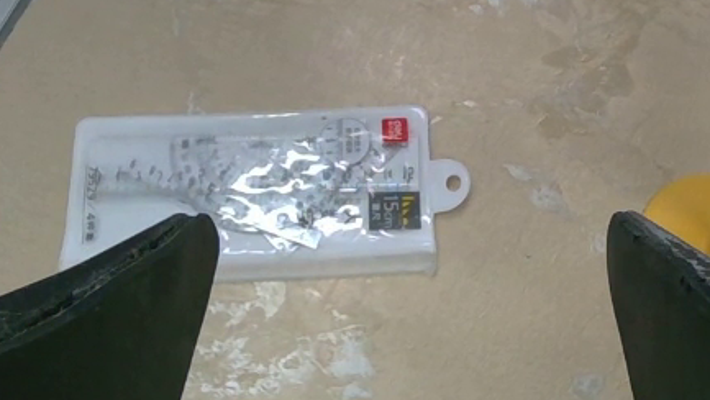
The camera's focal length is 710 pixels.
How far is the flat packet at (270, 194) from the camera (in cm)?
34.2
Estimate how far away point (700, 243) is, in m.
0.34
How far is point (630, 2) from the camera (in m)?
0.38
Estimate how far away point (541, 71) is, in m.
0.37
